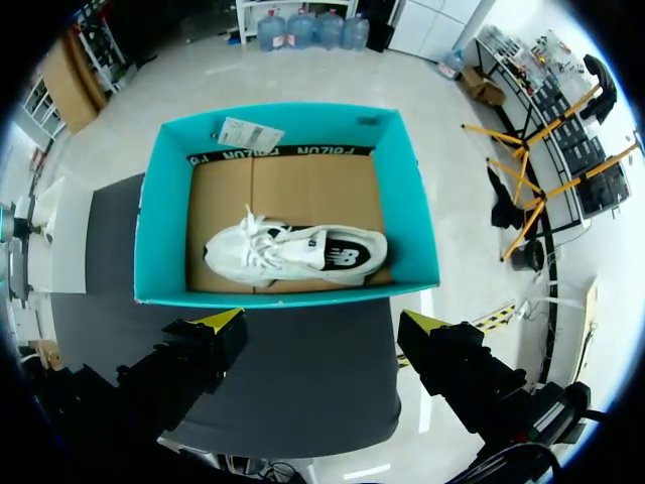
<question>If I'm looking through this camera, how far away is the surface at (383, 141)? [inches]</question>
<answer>14.4 in.</answer>
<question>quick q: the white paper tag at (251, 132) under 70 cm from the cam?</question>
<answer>Yes.</answer>
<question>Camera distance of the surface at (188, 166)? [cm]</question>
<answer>36.2 cm.</answer>
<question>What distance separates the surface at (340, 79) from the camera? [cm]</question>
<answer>150.8 cm.</answer>
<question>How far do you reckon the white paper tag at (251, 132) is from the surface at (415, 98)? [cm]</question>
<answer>194.7 cm.</answer>
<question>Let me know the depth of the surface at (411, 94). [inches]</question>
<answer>61.9 in.</answer>
